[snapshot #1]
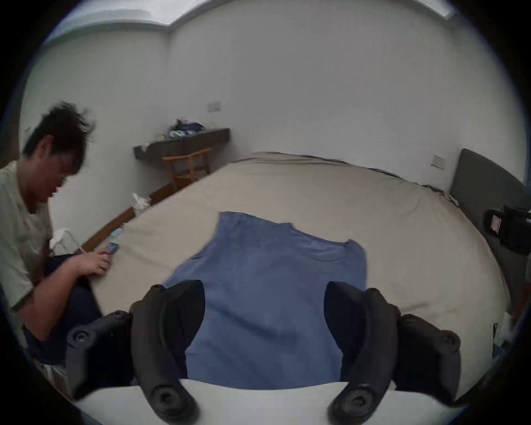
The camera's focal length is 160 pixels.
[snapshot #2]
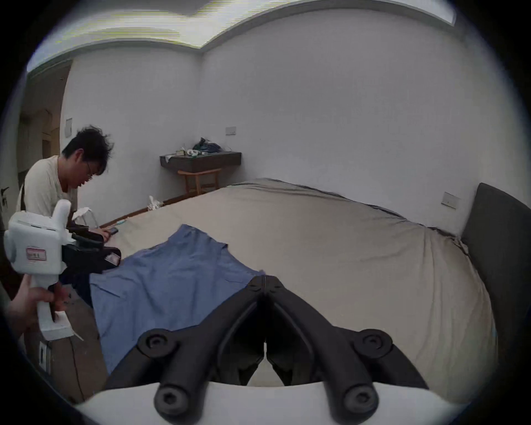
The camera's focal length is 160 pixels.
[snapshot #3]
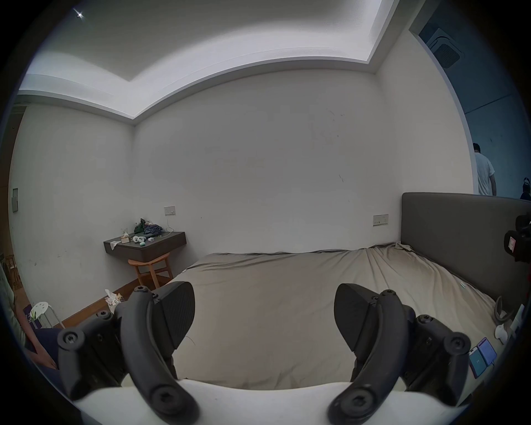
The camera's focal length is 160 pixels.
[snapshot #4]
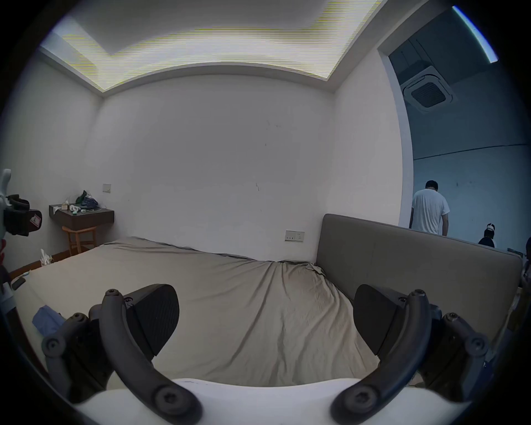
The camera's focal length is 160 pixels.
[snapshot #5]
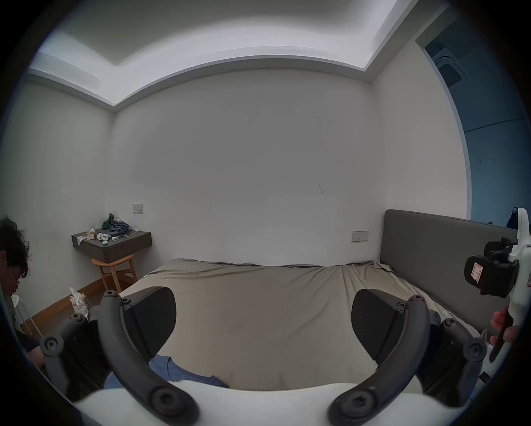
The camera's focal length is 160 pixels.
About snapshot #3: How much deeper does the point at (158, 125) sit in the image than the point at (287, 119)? 25.1 cm
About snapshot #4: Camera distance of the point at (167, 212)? 132.5 cm
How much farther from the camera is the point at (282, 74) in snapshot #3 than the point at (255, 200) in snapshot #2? 21.0 cm
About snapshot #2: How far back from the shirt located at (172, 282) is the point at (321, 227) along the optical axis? 35.2 cm
